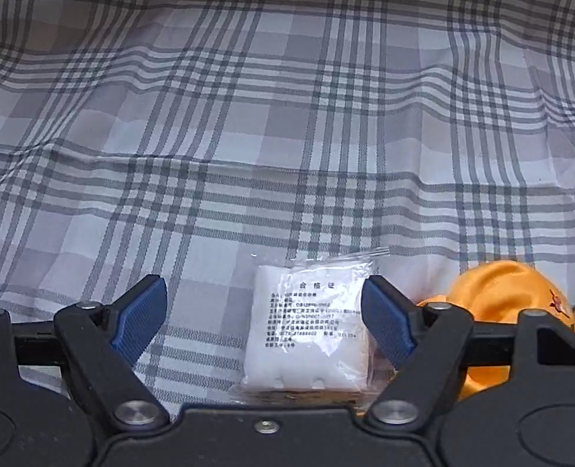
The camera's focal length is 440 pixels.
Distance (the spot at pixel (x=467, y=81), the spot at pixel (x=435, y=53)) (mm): 32
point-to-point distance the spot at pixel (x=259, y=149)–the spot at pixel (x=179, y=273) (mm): 86
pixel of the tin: Can't see any tin.
